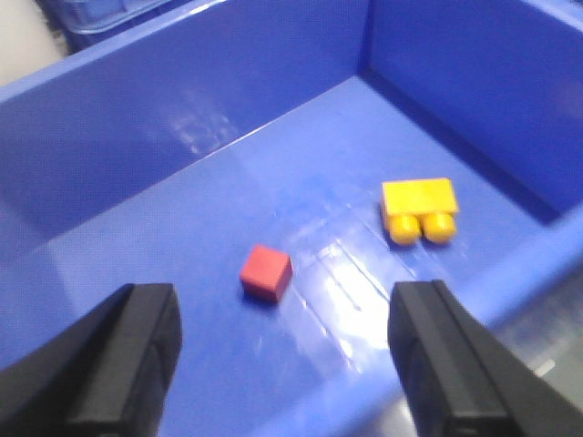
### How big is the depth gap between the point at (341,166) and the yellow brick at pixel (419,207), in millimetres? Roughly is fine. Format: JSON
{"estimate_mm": 76}

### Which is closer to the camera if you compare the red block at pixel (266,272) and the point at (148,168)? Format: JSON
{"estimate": "red block at pixel (266,272)"}

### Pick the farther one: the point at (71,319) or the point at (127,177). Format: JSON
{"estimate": "point at (127,177)"}

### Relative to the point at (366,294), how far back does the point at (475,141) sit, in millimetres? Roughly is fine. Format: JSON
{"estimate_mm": 69}

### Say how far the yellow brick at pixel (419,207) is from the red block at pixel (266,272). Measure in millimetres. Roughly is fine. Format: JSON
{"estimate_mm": 148}

